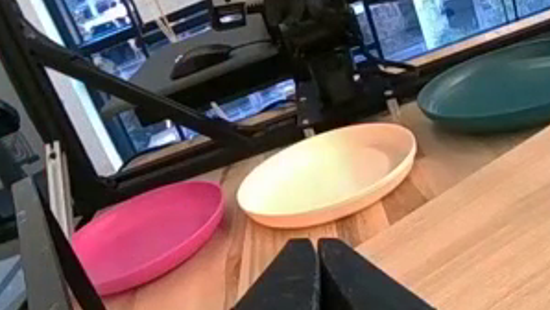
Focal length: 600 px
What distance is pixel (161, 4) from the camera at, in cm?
337.4 cm.
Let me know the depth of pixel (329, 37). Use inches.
28.8 in.
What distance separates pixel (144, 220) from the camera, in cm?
68.7 cm.
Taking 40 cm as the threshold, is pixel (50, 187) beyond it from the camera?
Yes.
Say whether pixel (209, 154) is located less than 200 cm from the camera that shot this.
Yes.
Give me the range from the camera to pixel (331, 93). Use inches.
29.7 in.
